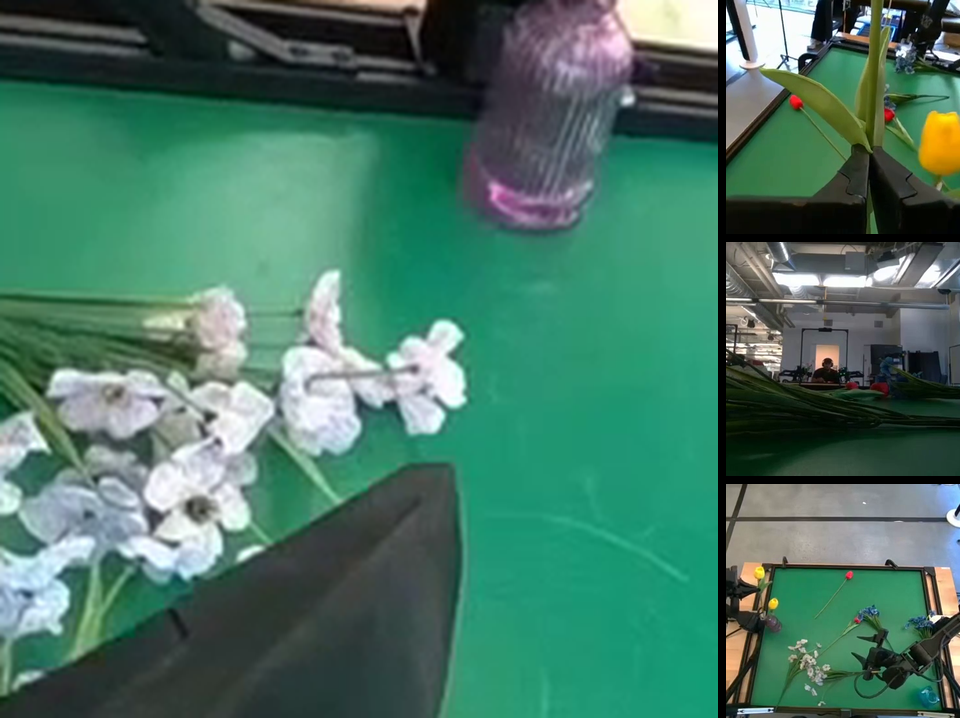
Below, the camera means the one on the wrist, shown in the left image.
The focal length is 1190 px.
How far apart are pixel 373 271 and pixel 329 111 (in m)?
0.12

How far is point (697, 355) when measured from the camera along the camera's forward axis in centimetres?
52.9

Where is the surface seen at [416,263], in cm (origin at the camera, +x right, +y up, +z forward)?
(2.8, 4.3, 54.0)

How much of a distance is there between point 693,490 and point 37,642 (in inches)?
9.66

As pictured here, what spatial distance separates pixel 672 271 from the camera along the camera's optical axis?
0.57m

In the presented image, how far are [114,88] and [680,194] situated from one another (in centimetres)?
28.4

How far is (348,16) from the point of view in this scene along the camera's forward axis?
25.31 inches

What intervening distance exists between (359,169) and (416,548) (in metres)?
0.50

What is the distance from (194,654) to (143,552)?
0.33 meters

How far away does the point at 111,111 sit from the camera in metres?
0.58

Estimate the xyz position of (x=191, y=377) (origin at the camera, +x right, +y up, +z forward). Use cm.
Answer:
(-5.7, -0.6, 45.5)

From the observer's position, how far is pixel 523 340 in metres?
0.52

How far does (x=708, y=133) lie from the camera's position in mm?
657

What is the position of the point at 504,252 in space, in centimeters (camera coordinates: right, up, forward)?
(6.9, 5.0, 55.7)

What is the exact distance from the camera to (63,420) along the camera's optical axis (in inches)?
16.82

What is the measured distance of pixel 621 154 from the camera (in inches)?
24.90

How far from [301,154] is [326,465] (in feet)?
0.61

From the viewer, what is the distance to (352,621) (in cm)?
7.8
